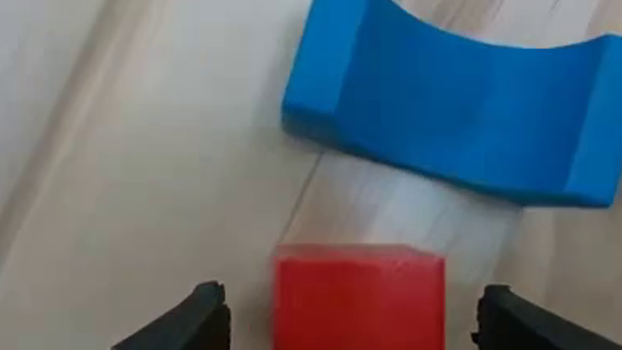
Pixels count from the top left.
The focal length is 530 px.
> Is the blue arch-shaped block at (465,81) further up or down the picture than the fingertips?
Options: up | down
up
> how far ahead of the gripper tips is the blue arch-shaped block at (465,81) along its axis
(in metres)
0.007 m
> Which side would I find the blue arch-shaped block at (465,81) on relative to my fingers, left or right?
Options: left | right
right
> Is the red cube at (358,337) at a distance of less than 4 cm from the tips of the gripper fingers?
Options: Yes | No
Yes
